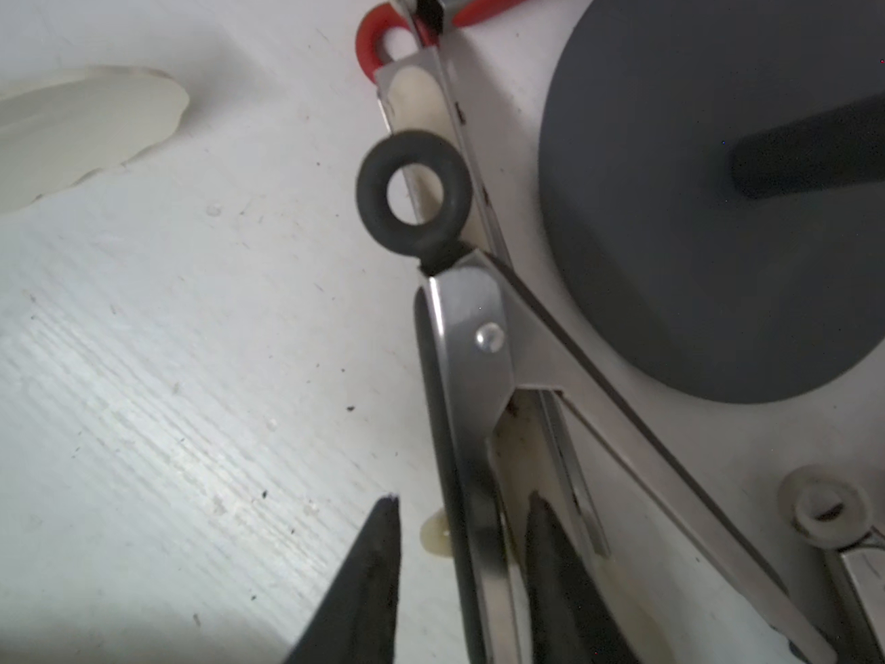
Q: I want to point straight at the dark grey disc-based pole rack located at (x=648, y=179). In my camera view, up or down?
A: Up
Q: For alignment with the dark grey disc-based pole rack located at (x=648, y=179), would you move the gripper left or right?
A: Right
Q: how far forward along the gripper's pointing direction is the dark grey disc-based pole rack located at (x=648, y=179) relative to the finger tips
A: 7.5 cm
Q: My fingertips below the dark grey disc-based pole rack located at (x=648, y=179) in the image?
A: Yes
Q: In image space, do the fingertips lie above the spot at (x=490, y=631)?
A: Yes
